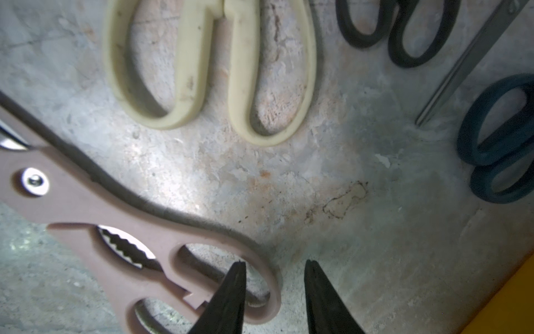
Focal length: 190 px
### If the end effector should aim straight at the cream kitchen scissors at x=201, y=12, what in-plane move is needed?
left: 30 mm and up: 106 mm

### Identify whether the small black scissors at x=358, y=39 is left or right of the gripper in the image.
right

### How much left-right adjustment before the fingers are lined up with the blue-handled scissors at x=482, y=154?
right: 124 mm

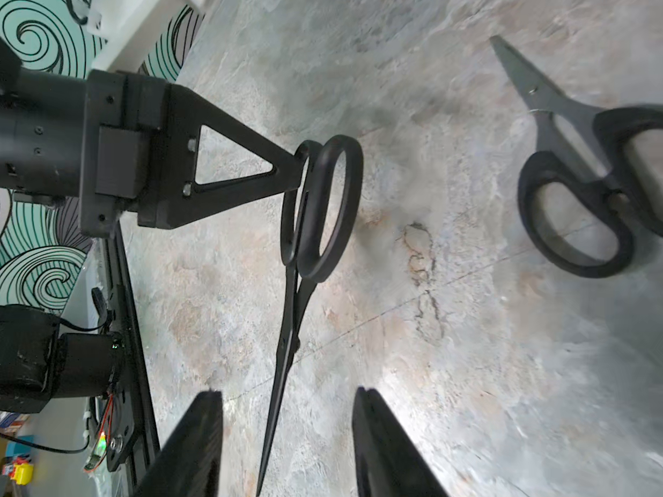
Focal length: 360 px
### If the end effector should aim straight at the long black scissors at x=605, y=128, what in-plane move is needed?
right: 120 mm and up: 51 mm

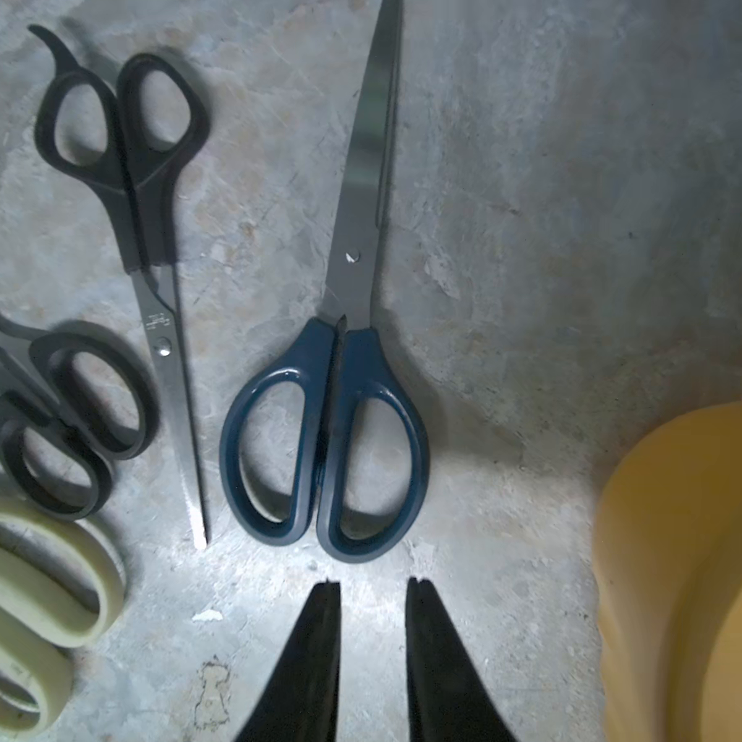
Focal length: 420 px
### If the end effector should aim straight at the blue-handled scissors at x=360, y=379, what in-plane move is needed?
left: 2 mm and up: 24 mm

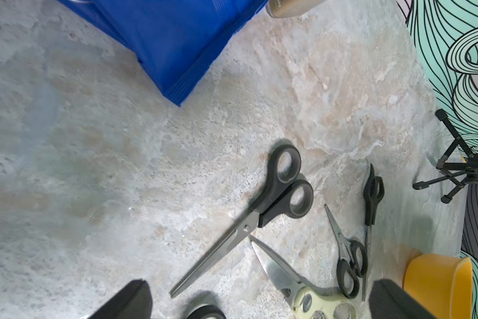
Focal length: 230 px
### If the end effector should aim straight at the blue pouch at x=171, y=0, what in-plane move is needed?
left: 45 mm and up: 102 mm

